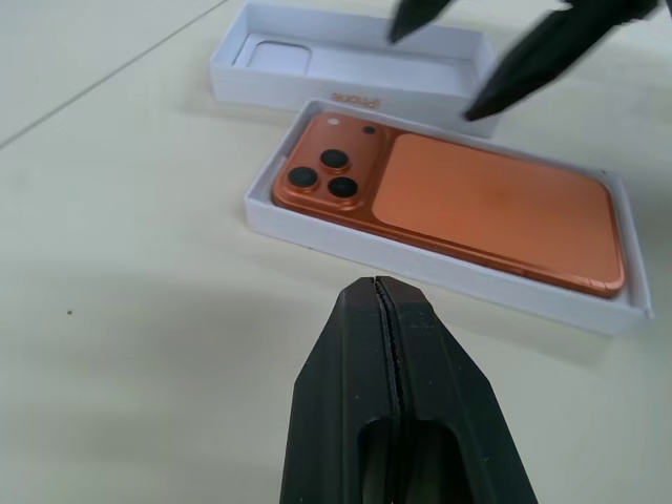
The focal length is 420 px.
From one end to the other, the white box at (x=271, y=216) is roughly 17.5 centimetres.
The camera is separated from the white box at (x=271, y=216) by 18.5 centimetres.
